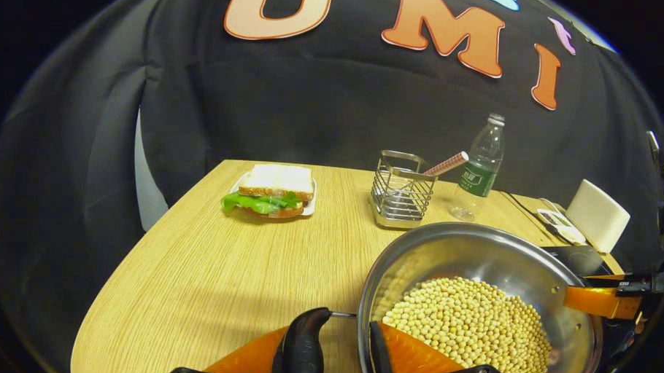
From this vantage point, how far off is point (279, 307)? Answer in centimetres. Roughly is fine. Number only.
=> 19
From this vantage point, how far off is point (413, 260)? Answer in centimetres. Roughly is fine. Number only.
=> 20
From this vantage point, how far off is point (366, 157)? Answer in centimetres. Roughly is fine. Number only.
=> 65
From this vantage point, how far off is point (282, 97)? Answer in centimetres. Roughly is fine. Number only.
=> 57
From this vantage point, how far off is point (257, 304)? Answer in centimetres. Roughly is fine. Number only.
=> 19
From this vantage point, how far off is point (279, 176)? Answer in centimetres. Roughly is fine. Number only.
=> 36
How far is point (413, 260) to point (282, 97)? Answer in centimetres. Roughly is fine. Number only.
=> 55
